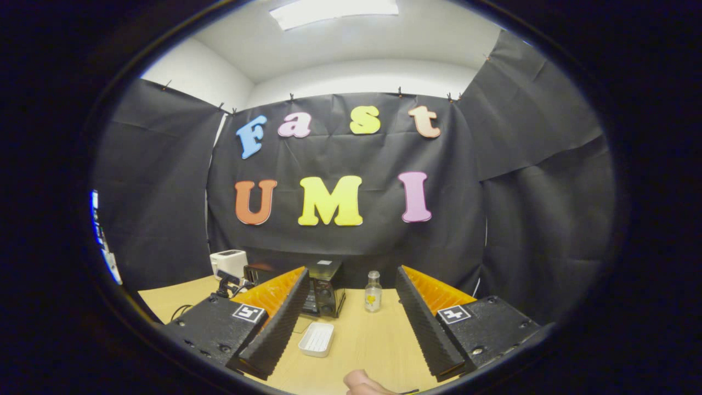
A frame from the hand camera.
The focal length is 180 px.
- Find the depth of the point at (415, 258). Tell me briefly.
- Looking through the camera, the point at (415, 258) is about 0.853 metres away.
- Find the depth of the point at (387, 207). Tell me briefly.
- Looking through the camera, the point at (387, 207) is about 0.898 metres away.
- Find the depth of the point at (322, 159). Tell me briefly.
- Looking through the camera, the point at (322, 159) is about 0.948 metres away.
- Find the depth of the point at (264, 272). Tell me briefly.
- Looking through the camera, the point at (264, 272) is about 0.520 metres away.
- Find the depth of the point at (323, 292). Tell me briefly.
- Looking through the camera, the point at (323, 292) is about 0.477 metres away.
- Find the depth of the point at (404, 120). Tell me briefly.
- Looking through the camera, the point at (404, 120) is about 0.956 metres away.
